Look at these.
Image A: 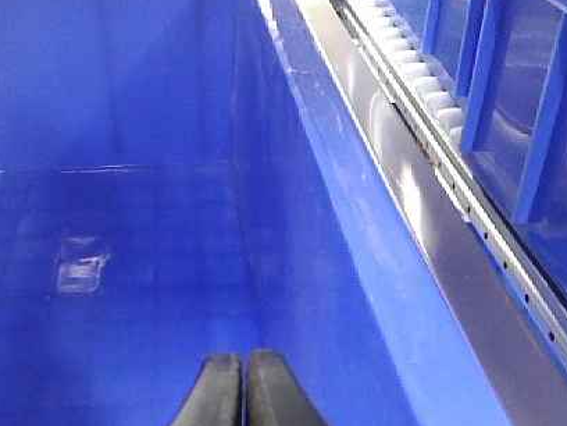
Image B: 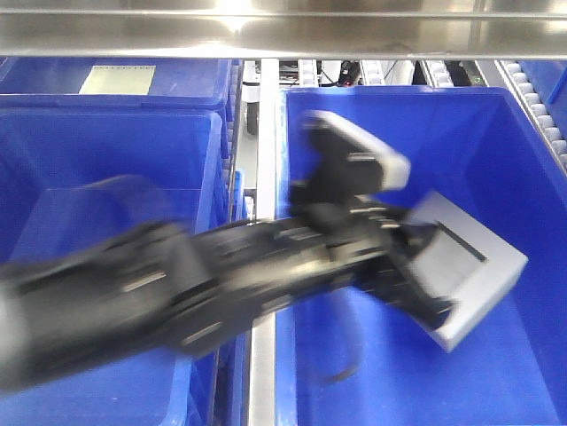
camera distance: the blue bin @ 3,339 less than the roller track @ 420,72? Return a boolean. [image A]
True
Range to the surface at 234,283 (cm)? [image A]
About 42.6 cm.
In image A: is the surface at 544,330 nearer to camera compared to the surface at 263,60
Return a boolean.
False
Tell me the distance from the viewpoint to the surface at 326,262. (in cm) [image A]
About 22.3 cm.
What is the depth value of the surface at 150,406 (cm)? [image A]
About 34.2 cm.
